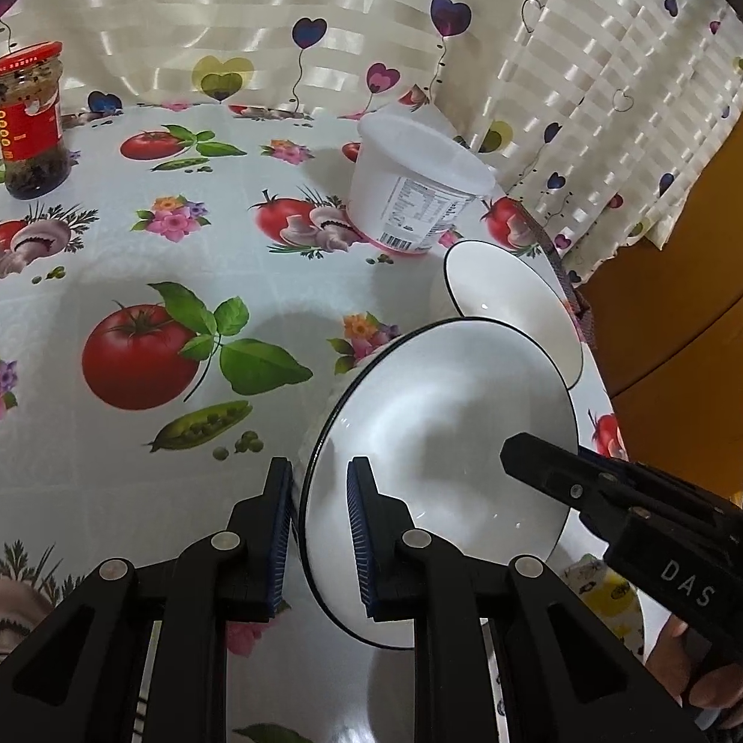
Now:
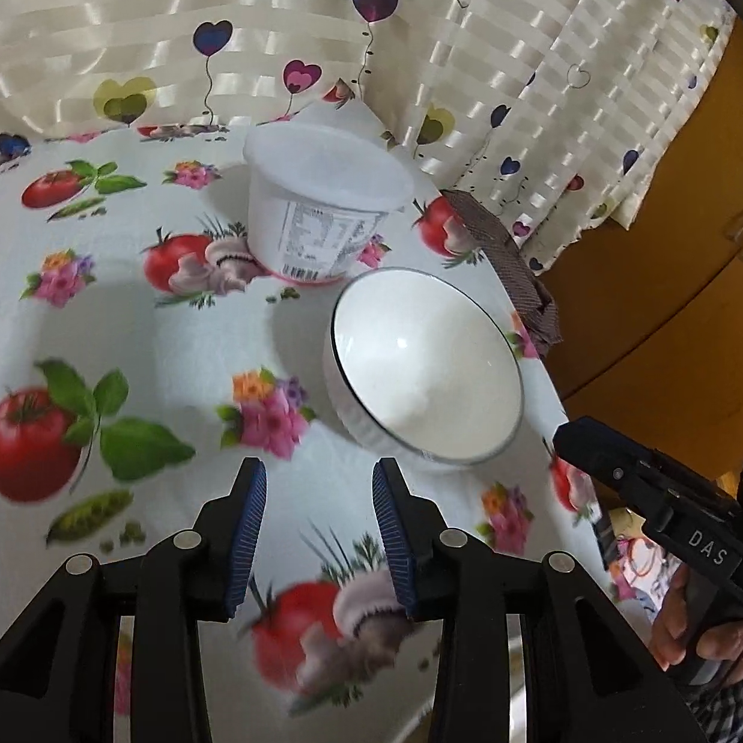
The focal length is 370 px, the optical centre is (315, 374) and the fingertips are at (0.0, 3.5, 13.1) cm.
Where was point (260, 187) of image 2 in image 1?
[370, 162]
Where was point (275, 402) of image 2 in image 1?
[380, 342]
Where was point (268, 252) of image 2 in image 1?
[368, 221]
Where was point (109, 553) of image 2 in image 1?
[221, 462]
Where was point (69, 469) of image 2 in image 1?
[184, 380]
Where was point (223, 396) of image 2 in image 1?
[335, 331]
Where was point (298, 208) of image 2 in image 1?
[407, 183]
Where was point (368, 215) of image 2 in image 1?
[462, 197]
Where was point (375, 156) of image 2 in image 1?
[462, 152]
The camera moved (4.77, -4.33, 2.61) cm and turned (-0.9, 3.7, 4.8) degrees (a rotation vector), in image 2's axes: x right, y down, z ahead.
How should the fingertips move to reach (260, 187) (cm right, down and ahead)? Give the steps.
Same point in image 1: (370, 162)
Lens distortion: too large to triangulate
Estimated depth ≈ 20.6 cm
Right of the camera ≈ -3.4 cm
Down from the camera ≈ -11.6 cm
Offset = (right, down, depth) - fingertips = (-3.4, -11.6, 20.6) - (0.0, 3.5, 13.1) = (-3.4, -15.1, 7.5) cm
If I closed now, would that point be between the fingertips? no
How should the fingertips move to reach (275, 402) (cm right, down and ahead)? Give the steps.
Same point in image 1: (380, 342)
Lens distortion: small
With the camera's turn undone = (380, 342) rotated by (0.9, -3.7, -4.8) degrees = (353, 332)
Shift in x = 353 - 275 = 78 px
Pixels from centre = 353 - 315 = 38 px
Depth = (focal length · move right - pixels from centre · move ahead) / shift = (370 · 4.77 - 38 · 2.61) / 78 = (1764.9 - 99.18) / 78 = 1665.72 / 78 = 21.4 cm
Right of the camera = (x - centre x) · depth / focal length = (275 - 315) · 21.4 / 370 = -2.3 cm
Down from the camera = (y - centre y) · depth / focal length = (402 - 374) · 21.4 / 370 = 1.6 cm
Offset = (right, down, depth) - fingertips = (-2.3, 1.6, 21.4) - (0.0, 3.5, 13.1) = (-2.3, -1.9, 8.3) cm
If I closed now, would that point be between the fingertips? no
